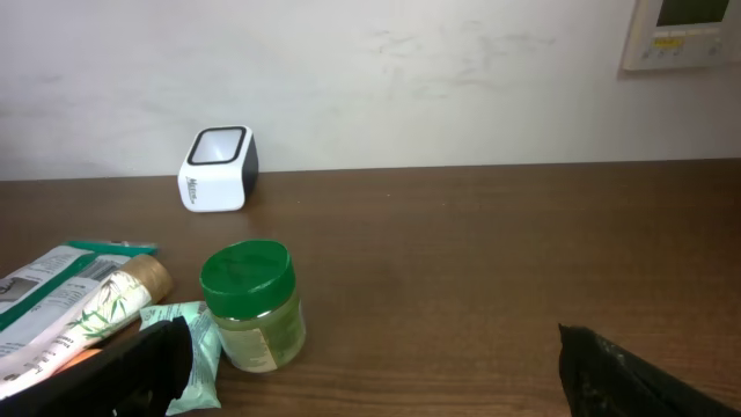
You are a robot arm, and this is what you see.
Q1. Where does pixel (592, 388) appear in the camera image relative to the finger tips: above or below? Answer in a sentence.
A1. In the camera image, pixel (592, 388) is below the finger tips.

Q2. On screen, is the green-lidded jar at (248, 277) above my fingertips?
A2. Yes.

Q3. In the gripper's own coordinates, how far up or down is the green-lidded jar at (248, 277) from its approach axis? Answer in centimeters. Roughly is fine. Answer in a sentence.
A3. In the gripper's frame, the vertical correction needed to align with the green-lidded jar at (248, 277) is 8 cm down.

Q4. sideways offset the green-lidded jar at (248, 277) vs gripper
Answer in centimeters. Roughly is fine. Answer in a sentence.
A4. The lateral shift required before the jaws line up with the green-lidded jar at (248, 277) is 9 cm left.

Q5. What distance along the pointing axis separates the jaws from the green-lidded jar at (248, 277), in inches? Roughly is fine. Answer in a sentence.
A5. Depth-wise, along the approach, the green-lidded jar at (248, 277) lies in front of the fingers by 6 in.

